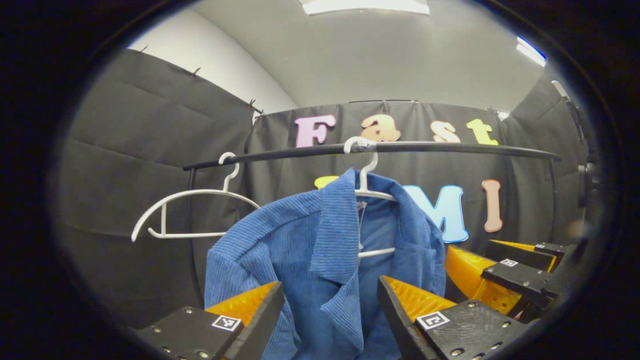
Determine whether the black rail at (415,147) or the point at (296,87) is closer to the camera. The black rail at (415,147) sits closer.
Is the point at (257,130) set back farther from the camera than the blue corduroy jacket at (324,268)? yes
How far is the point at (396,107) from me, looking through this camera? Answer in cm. I'd estimate 102.7cm.
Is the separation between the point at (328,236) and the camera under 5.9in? no
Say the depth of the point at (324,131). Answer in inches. The depth is 43.1in.
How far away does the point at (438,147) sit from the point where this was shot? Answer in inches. It's 9.7in away.
